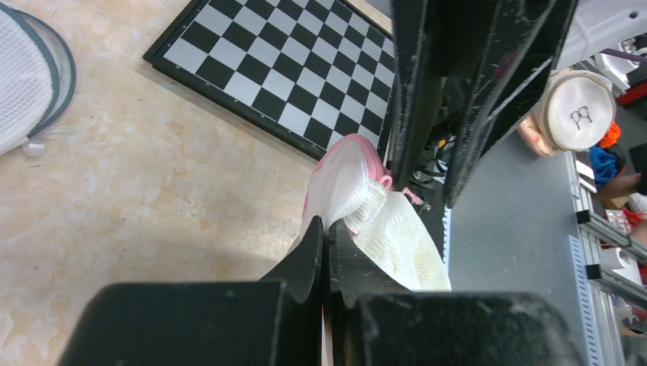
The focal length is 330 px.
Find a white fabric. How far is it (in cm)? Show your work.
Location: (574, 112)
Opposite edges: (556, 147), (594, 73)
Size in pixels = √((594 - 556)² + (147 - 73)²) = 83 px
Real size ≈ 17.9 cm
Depth = focal length × real size / size in pixels = 330 × 17.9 / 83 = 71.2 cm
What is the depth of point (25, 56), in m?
0.280
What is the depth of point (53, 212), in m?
0.282
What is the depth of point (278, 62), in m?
0.441
